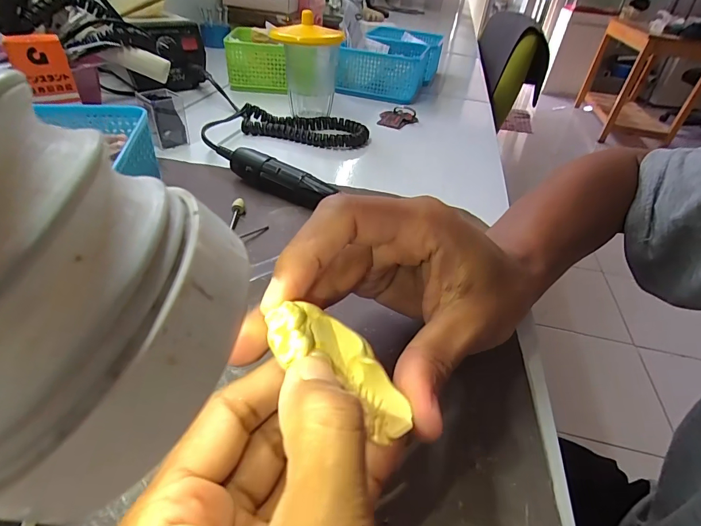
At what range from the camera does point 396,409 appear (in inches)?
5.03

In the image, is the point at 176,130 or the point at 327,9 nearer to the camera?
the point at 176,130

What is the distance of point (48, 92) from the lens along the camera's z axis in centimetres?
32.9

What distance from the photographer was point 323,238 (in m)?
0.131

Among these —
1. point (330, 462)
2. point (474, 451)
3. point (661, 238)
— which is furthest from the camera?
point (661, 238)

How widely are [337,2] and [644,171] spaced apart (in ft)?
3.935

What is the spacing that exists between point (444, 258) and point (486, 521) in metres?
0.107

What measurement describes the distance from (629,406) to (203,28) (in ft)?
4.559

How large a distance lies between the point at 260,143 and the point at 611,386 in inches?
45.09

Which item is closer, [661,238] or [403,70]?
[661,238]

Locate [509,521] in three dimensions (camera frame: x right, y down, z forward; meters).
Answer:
(0.064, 0.104, 0.156)

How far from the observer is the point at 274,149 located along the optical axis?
44.6 centimetres

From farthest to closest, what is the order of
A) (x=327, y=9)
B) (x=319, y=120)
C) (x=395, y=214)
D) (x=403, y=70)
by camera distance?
(x=327, y=9) → (x=403, y=70) → (x=319, y=120) → (x=395, y=214)

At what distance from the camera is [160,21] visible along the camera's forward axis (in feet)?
1.678

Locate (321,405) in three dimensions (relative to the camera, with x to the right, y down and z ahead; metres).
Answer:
(-0.007, 0.034, 0.093)

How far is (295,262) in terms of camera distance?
0.127m

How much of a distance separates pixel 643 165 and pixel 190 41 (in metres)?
0.542

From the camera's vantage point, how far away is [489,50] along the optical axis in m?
1.141

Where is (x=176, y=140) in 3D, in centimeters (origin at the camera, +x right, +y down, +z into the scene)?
(-18.3, -12.9, 40.6)

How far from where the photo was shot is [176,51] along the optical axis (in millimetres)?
512

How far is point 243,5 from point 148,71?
22.20 inches

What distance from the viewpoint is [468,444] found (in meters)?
0.178
